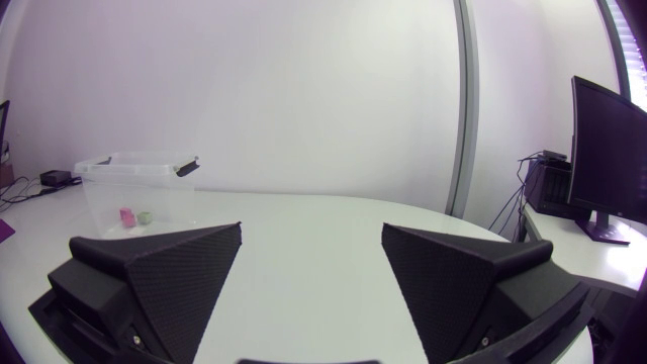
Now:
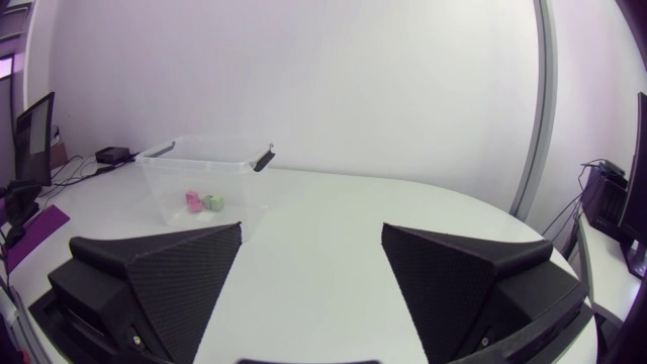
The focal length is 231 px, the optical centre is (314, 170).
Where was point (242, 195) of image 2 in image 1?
[166, 199]
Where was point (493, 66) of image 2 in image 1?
[415, 77]
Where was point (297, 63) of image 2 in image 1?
[225, 84]
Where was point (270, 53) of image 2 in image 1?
[201, 75]
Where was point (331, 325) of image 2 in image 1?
[258, 321]
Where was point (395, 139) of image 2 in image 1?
[320, 153]
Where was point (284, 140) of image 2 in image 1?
[213, 160]
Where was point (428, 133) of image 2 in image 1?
[352, 146]
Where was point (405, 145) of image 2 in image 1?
[330, 158]
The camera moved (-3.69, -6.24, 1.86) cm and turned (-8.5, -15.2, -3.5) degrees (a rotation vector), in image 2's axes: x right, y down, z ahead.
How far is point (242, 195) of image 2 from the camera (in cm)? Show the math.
Match in image 1: (166, 199)
Lens distortion: too large to triangulate
Estimated depth ≈ 38.8 cm
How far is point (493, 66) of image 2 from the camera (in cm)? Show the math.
Match in image 1: (415, 77)
Lens distortion: too large to triangulate
Estimated depth ≈ 56.1 cm
